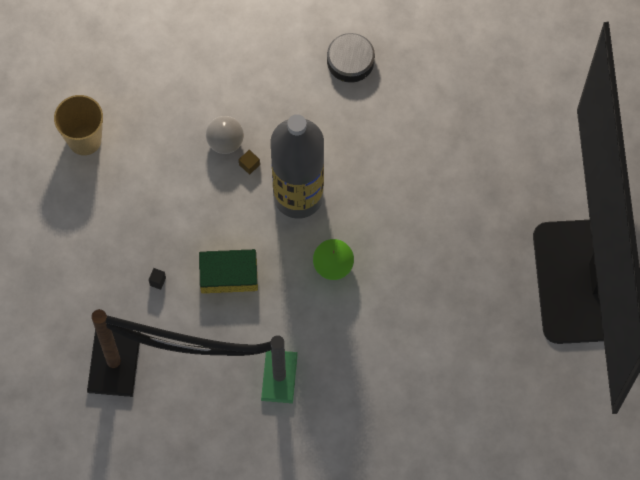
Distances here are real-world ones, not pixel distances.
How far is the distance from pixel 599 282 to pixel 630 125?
387mm

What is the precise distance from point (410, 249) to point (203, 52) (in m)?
0.525

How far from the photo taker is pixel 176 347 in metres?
3.159

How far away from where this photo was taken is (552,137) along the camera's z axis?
343.7 centimetres

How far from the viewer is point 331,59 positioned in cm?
345.1

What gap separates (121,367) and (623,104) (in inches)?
39.48

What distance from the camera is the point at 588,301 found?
3.320 m

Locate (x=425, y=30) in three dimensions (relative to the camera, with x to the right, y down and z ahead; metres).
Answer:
(0.190, -0.378, 3.510)

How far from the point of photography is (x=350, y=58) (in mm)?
3451

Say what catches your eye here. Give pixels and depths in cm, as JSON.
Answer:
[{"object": "can", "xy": [350, 57], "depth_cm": 345.2}, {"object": "bottle", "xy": [297, 167], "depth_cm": 316.6}]

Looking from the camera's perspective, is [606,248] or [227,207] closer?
[606,248]

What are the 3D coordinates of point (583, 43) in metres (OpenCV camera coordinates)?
(0.474, -0.354, 3.502)

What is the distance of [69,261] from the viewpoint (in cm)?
335.4

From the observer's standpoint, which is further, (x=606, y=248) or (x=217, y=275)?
(x=217, y=275)

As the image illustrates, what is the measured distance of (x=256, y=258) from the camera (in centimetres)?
332.4

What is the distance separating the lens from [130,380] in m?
3.264

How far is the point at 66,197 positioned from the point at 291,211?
0.396m
